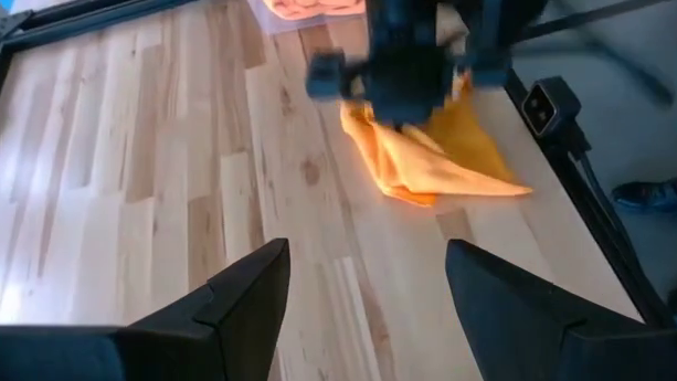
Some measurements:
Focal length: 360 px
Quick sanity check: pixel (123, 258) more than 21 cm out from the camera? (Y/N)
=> Y
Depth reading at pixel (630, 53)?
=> 143.1 cm
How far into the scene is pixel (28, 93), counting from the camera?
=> 57.4 cm
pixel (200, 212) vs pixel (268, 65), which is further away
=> pixel (268, 65)
